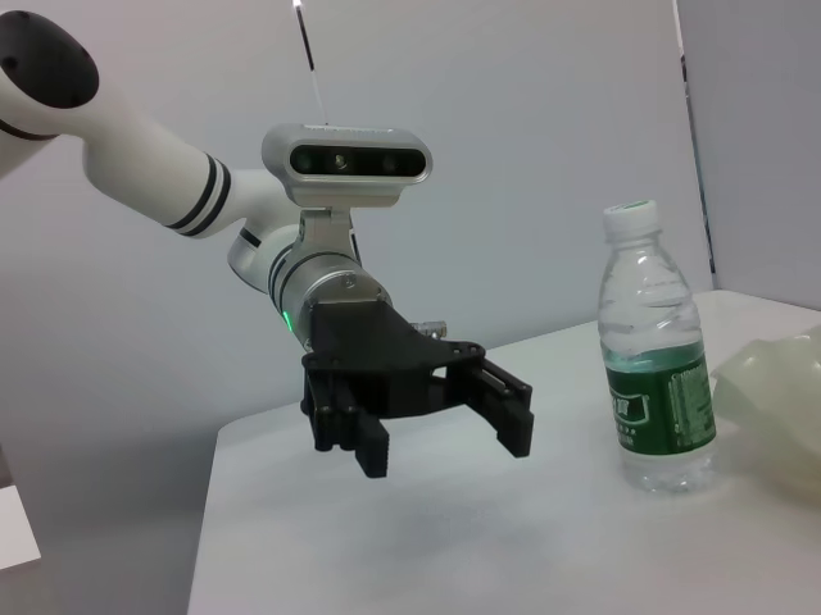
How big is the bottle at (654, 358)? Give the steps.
Real size ≈ 17.8 cm
Endpoints: (630, 204), (675, 490)
Size in pixels = sqrt((675 - 630)^2 + (490 - 204)^2) = 290 px
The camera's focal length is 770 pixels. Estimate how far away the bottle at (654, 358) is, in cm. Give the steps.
Distance = focal length * real size / size in pixels = 770 * 17.8 / 290 = 47.3 cm
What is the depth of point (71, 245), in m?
0.79
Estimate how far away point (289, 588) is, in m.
0.47
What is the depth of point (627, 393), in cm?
47.3
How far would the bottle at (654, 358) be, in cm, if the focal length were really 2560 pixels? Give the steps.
Distance = focal length * real size / size in pixels = 2560 * 17.8 / 290 = 157.1 cm
